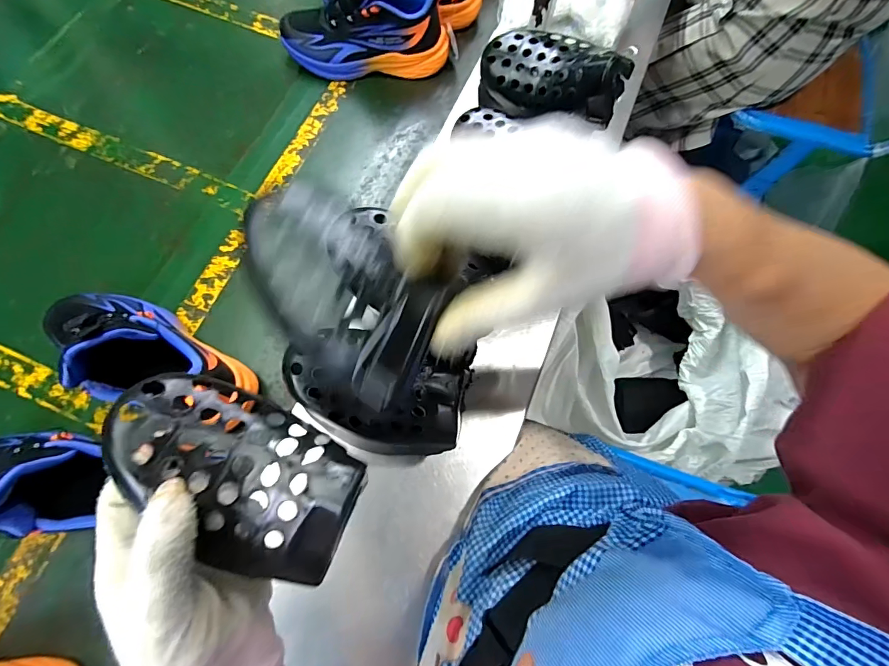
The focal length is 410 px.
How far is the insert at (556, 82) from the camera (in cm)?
39.8
